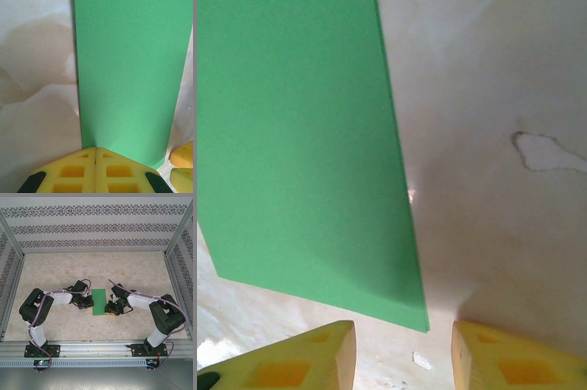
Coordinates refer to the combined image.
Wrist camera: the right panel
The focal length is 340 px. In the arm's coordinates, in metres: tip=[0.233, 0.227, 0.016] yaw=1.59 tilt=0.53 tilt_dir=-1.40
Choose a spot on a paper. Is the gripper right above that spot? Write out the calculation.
Paper: pixel (291, 146)
Where the gripper would land: (417, 319)
Error right in the image ≈ -0.039 m
Error up in the image ≈ 0.047 m
Image right, in the arm's axes = (cos(yaw), sin(yaw)) = (cos(1.59), sin(1.59)) = (-0.019, 1.000)
Image up, in the arm's axes = (-sin(yaw), cos(yaw)) = (-1.000, -0.019)
Move = error right × image right + error up × image up = -0.039 × (-0.019, 1.000) + 0.047 × (-1.000, -0.019) = (-0.046, -0.040) m
New position = tip + move = (0.233, 0.227) + (-0.046, -0.040) = (0.187, 0.187) m
Distance to move = √((-0.046)² + (-0.040)²) = 0.061 m
Lined up (within 0.02 m)? 0.061 ≥ 0.02, so no
